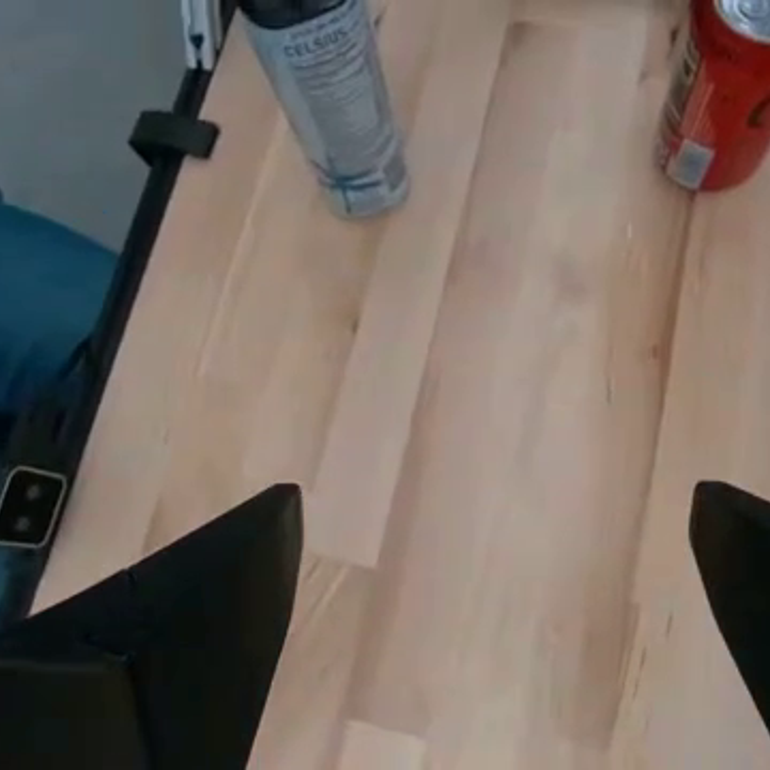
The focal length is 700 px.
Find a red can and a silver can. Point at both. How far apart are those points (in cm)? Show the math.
Red can: at (751, 41), depth ~ 30.7 cm
Silver can: at (319, 54), depth ~ 31.2 cm
Gap across the image ~ 19.3 cm
Depth gap = 31.2 - 30.7 = 0.5 cm
Total distance = sqrt(gap across the image**2 + depth gap**2) = sqrt(19.3**2 + 0.5**2) = 19.3 cm
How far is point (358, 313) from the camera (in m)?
0.43
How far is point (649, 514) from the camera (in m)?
0.38
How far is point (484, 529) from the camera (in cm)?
38.5
